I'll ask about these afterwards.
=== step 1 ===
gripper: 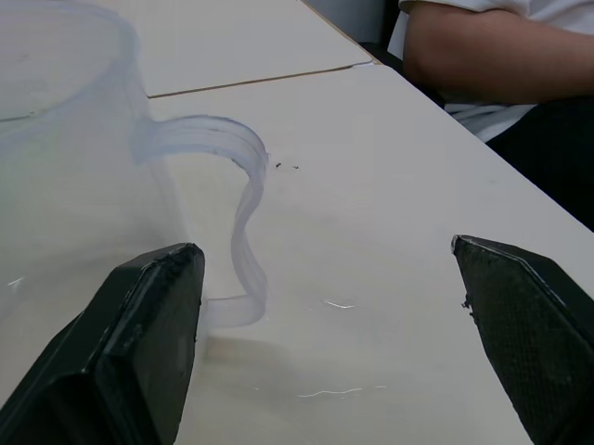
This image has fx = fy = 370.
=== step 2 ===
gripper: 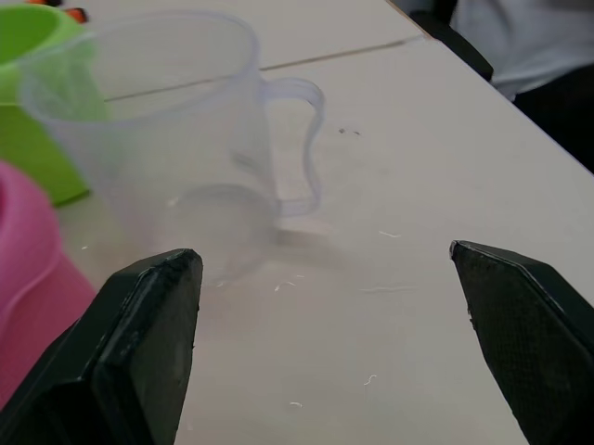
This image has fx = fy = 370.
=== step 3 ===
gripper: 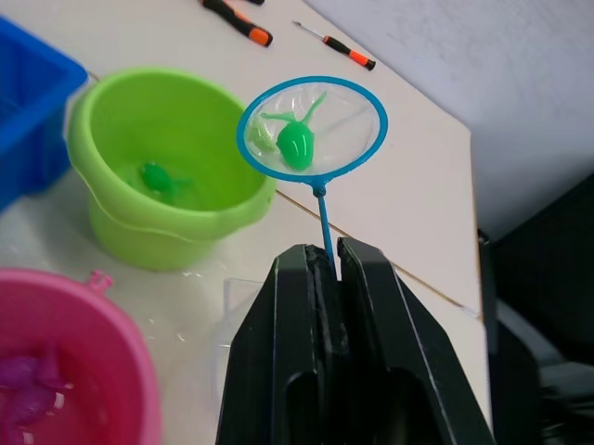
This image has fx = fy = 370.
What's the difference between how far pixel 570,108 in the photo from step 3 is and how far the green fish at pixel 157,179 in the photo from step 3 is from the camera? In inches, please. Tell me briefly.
Roughly 12.8in.
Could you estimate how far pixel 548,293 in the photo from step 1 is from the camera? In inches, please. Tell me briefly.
2.6in or so.
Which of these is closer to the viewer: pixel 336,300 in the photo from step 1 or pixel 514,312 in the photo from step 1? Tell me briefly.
Pixel 514,312 in the photo from step 1 is the nearer one.
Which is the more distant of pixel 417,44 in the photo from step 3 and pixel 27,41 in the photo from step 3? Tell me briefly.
Pixel 417,44 in the photo from step 3 is the farther one.
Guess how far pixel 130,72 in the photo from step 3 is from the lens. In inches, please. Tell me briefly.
Approximately 8.4in.
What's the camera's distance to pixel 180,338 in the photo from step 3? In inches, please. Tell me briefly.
That's 9.3in.
